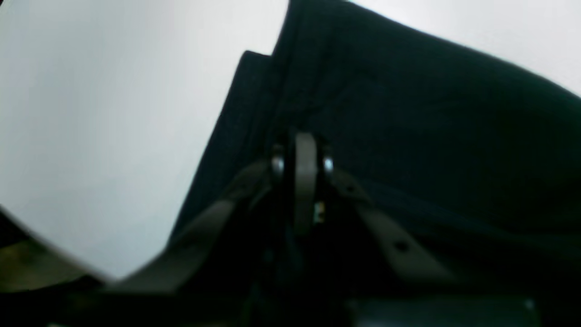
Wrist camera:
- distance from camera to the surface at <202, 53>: 16 cm
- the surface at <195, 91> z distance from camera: 16 cm
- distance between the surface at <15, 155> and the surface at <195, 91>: 12 cm
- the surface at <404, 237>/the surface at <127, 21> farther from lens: the surface at <127, 21>
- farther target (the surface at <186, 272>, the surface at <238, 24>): the surface at <238, 24>
